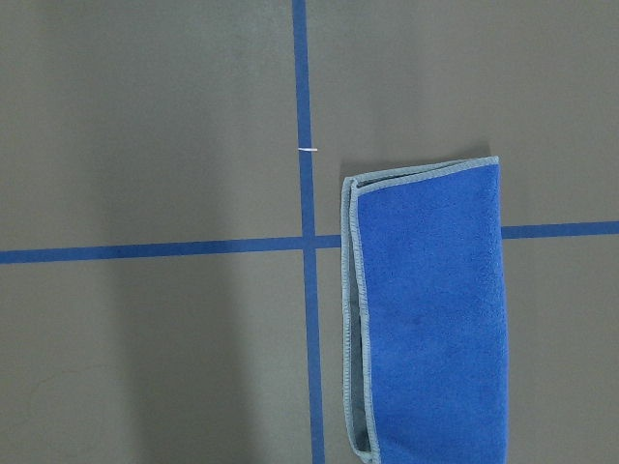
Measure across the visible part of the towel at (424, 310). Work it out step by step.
Physical span ≈ 12.5 cm
Edge pixels: (343, 312), (504, 310)
Span in pixels = √((504 - 343)² + (312 - 310)²) = 161 px
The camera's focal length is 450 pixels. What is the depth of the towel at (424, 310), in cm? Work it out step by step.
Distance = focal length · physical span / span in pixels = 450 · 12.5 / 161 = 34.9 cm
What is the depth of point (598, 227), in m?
0.352
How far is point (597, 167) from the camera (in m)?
0.349
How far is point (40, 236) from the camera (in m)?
0.345
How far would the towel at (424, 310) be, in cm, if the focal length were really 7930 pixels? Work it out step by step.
Distance = focal length · physical span / span in pixels = 7930 · 12.5 / 161 = 615.7 cm
